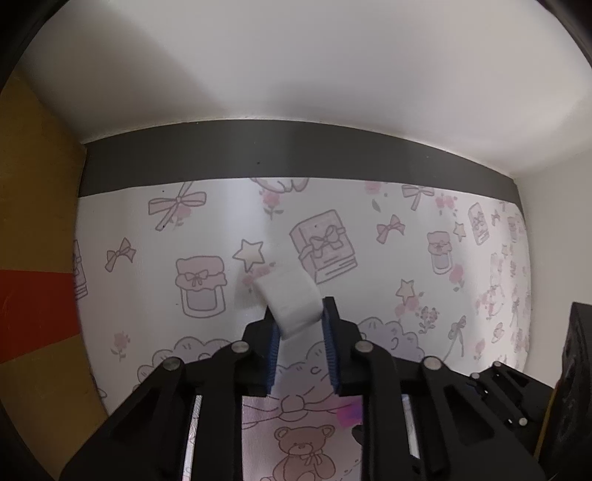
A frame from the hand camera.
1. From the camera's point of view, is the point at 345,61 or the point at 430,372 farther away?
point at 345,61
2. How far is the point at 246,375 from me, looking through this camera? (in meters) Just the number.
0.068
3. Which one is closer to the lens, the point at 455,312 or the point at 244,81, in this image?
point at 244,81
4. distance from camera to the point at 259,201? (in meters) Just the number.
0.143
